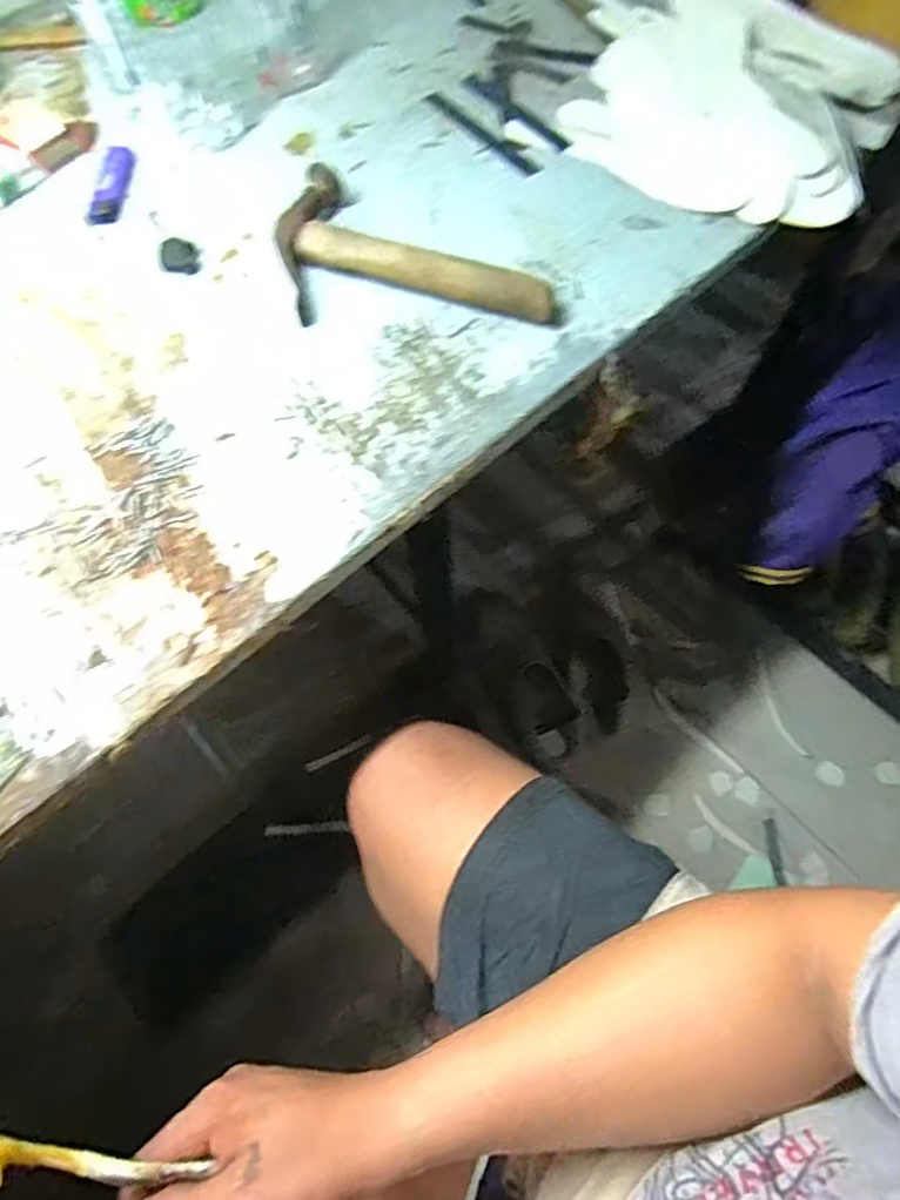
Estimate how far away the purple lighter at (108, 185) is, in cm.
51.4
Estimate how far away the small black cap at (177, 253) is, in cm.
48.8
